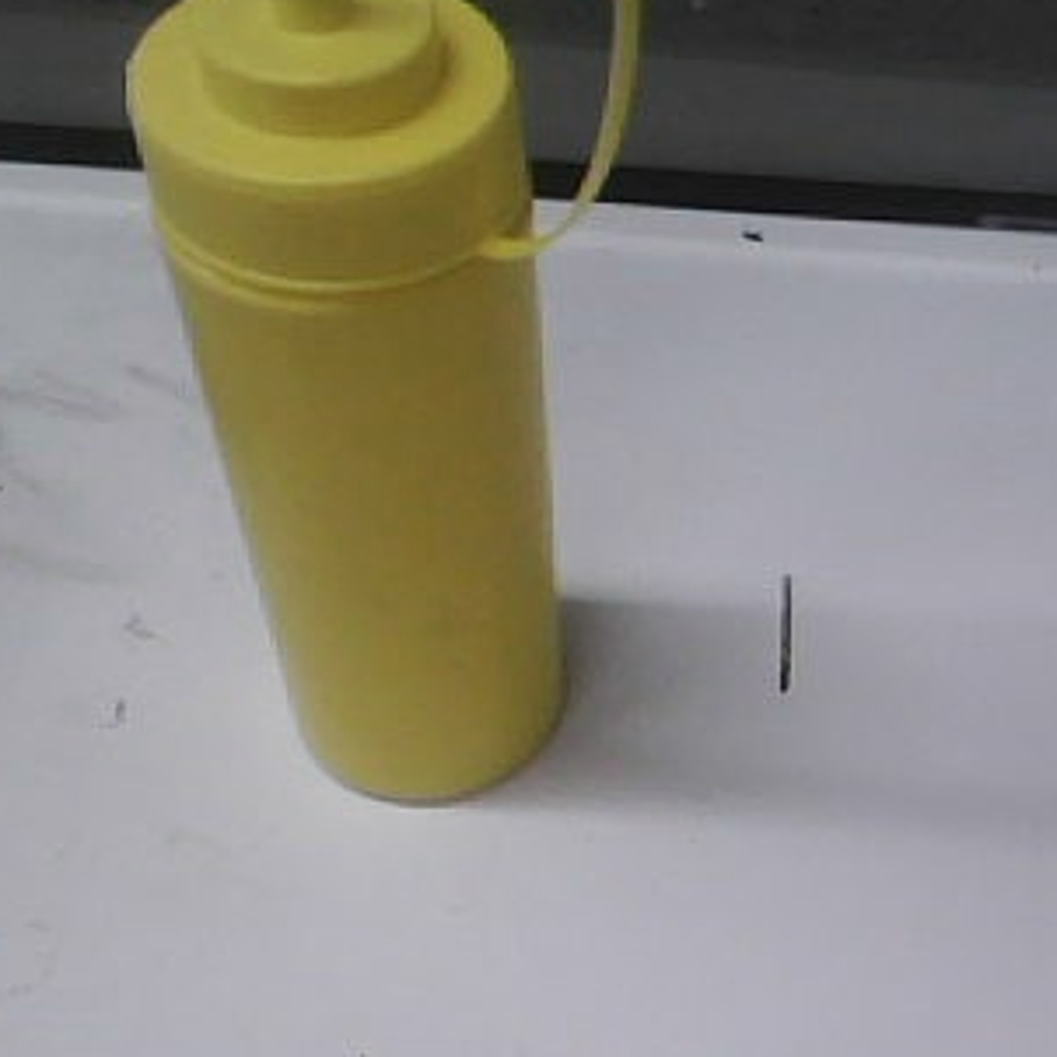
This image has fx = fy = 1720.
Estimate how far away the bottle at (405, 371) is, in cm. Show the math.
True size ~ 5.8 cm
Edges: (214, 416), (541, 340)
Size in the image = sqrt((541 - 214)**2 + (416 - 340)**2) = 336 px
Depth = focal length * true size / size in the image = 1720 * 5.8 / 336 = 29.7 cm
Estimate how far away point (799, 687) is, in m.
0.419
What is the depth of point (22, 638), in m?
0.410
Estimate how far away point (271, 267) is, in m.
0.270
